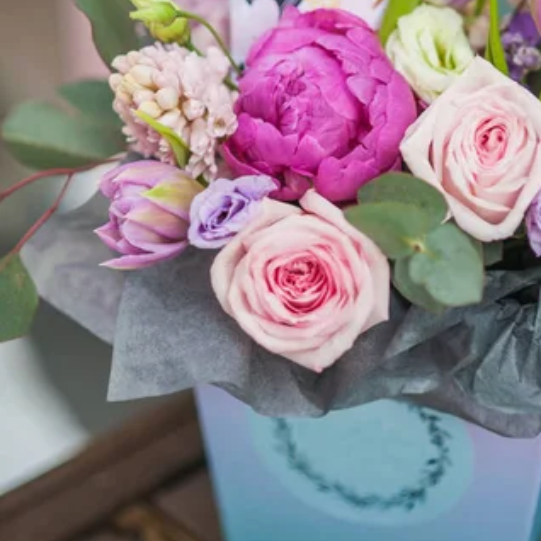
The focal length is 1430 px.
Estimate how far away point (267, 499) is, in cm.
67.5
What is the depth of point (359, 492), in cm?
64.6
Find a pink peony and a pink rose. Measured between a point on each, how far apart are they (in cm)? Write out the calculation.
Pink peony: pixel (318, 106), depth ≈ 54.3 cm
Pink rose: pixel (484, 150), depth ≈ 53.8 cm
Gap across the image ≈ 6.5 cm
Depth gap = 54.3 - 53.8 = 0.5 cm
Total distance = √(gap across the image² + depth gap²) = √(6.5² + 0.5²) = 6.5 cm
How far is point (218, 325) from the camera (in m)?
0.568
